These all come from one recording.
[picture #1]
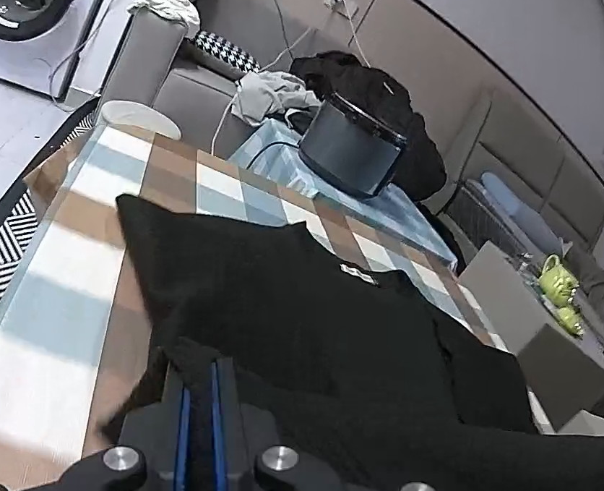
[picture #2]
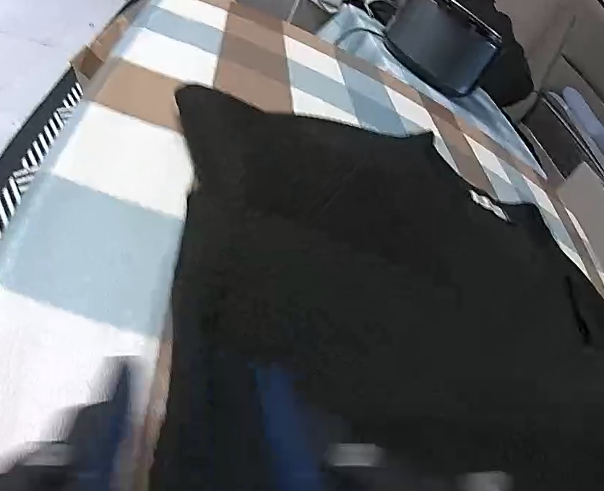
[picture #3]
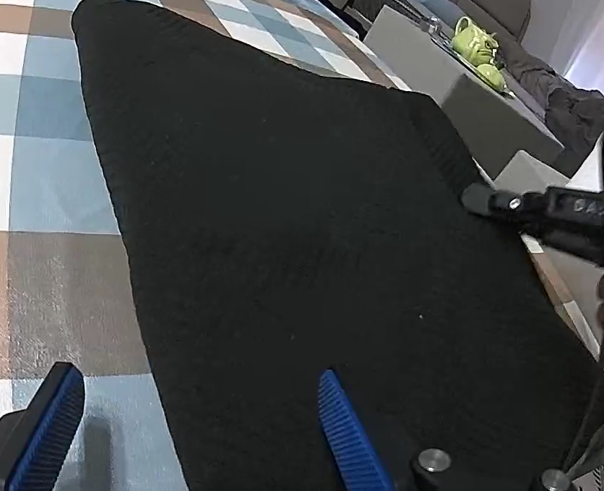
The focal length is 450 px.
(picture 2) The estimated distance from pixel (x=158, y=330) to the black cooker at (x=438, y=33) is four feet.
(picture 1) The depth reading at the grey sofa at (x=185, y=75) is six feet.
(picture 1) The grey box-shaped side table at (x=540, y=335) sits three feet from the camera.
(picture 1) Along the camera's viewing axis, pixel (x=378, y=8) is eight feet out.
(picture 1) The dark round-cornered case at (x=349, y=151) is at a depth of four feet.
